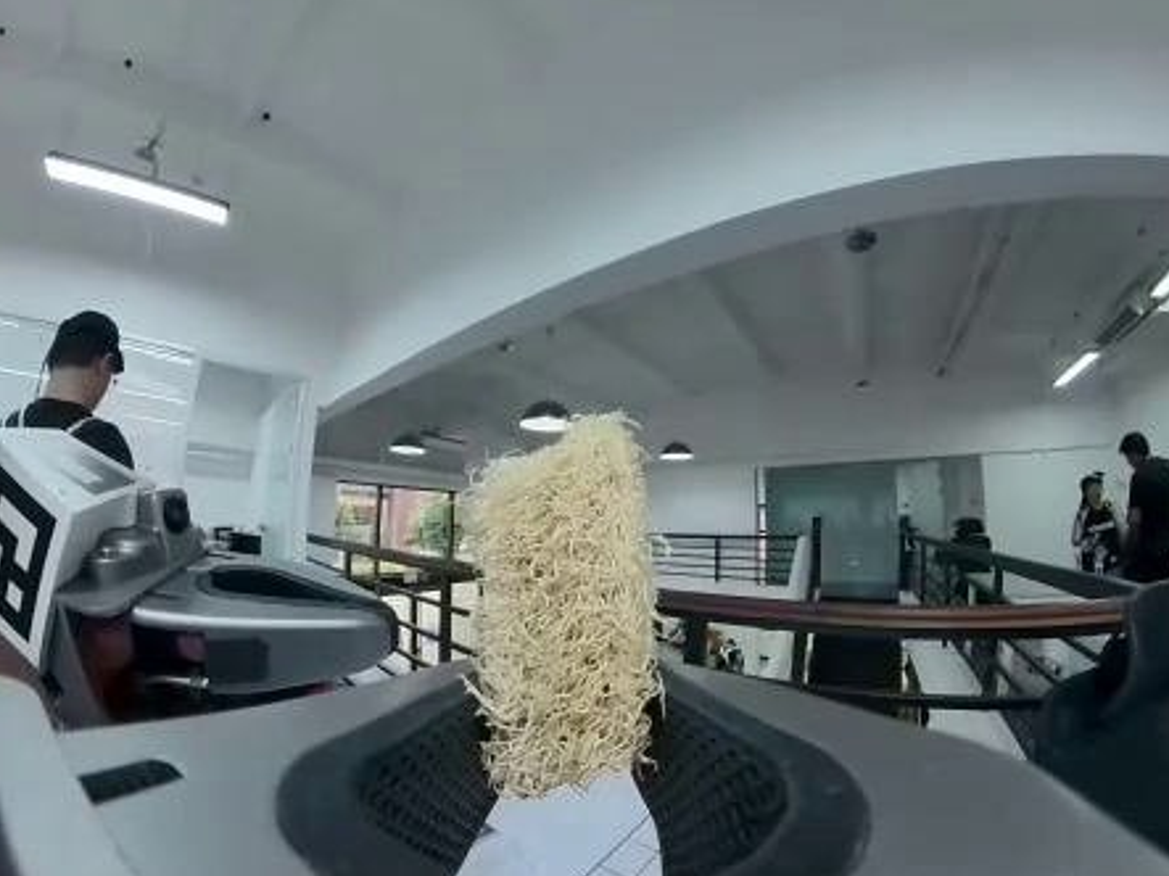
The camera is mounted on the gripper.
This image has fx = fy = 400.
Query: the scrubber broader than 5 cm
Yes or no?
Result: No
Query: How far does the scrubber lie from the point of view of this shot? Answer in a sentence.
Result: The image puts the scrubber at a depth of 8.3 cm.
